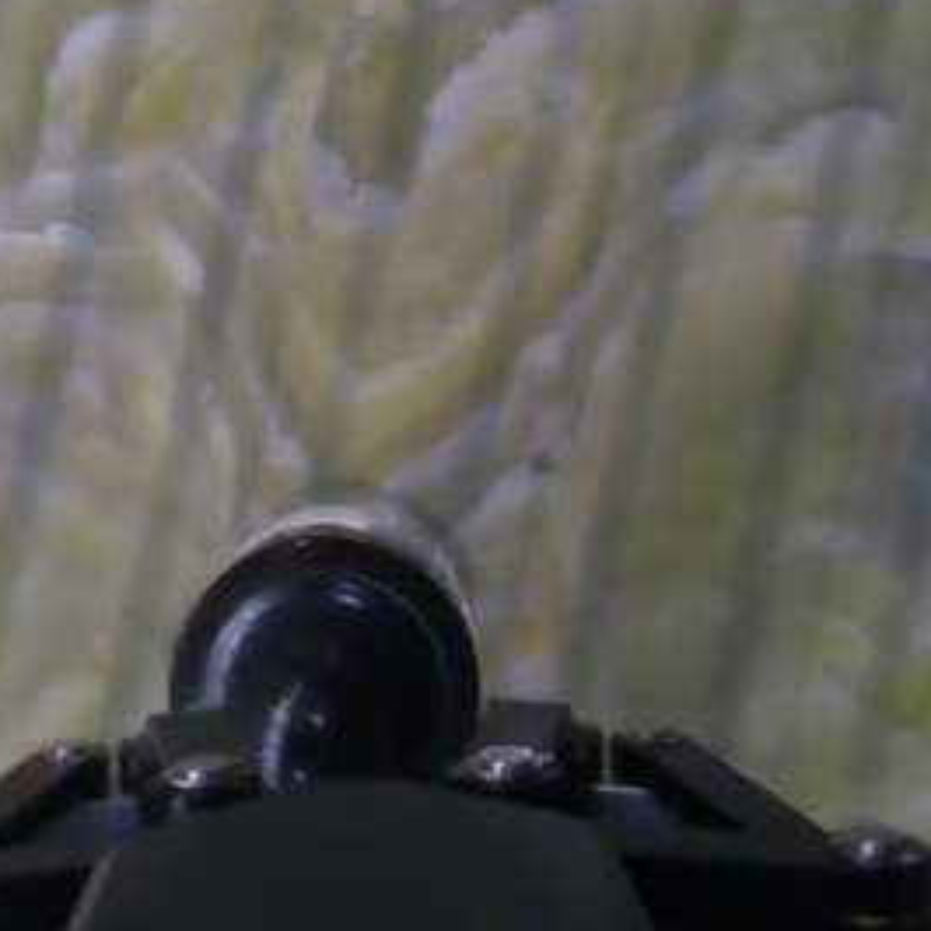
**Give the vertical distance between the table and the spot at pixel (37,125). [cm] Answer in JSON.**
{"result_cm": 0.0}

